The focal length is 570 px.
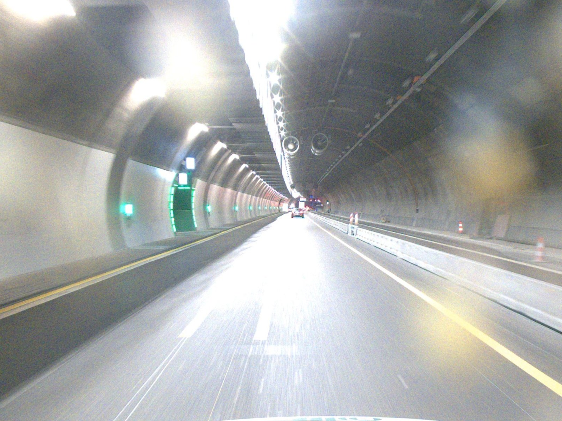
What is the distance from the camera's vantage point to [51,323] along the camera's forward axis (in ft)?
24.3

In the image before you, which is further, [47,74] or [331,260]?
[331,260]

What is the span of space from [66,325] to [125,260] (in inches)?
318

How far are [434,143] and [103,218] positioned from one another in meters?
23.9

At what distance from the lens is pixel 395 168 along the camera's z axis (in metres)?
52.0

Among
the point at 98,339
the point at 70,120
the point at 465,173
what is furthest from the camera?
the point at 465,173

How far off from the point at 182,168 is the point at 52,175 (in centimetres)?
1484

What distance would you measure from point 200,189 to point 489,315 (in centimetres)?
2935

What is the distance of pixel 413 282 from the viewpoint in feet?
38.1

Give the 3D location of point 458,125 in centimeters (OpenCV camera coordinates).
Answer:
(940, -429, 2961)

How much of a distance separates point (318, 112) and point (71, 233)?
2806 centimetres

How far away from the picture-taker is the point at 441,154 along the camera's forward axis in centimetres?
3621

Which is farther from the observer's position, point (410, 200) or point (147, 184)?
point (410, 200)

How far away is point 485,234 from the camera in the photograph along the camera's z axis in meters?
28.9

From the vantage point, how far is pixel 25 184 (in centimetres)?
1286

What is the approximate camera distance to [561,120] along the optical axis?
66.6 feet

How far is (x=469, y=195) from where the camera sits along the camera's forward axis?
34.3 meters

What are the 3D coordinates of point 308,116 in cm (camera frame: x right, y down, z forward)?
(210, -680, 4287)

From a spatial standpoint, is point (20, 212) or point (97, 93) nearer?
point (20, 212)

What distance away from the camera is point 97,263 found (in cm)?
1455

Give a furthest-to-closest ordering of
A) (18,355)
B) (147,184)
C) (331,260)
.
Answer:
(147,184)
(331,260)
(18,355)

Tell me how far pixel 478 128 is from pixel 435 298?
20254 millimetres

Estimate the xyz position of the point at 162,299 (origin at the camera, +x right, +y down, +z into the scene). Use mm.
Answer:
(-1913, 1378, 9277)
